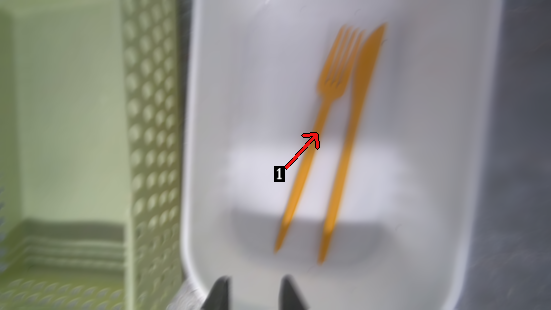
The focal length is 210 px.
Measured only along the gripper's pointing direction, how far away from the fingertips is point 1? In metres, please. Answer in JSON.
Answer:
{"estimate_m": 0.110}
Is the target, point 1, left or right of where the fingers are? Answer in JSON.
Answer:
{"estimate": "right"}
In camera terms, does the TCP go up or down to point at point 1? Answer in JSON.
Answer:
{"estimate": "up"}
